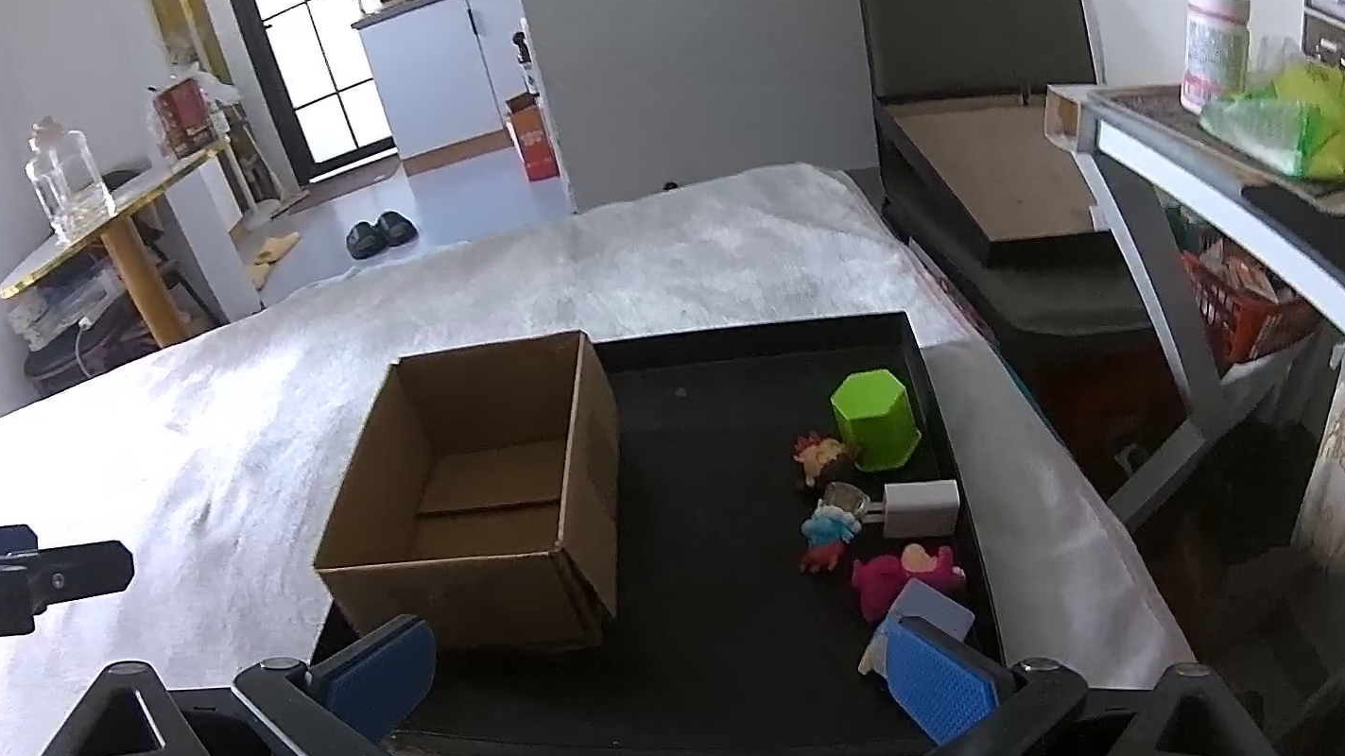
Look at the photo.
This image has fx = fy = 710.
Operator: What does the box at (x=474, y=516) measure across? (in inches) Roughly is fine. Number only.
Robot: 7
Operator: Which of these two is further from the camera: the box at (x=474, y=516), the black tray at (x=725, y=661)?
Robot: box
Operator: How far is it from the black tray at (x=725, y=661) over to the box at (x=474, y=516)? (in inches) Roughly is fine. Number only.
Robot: 8
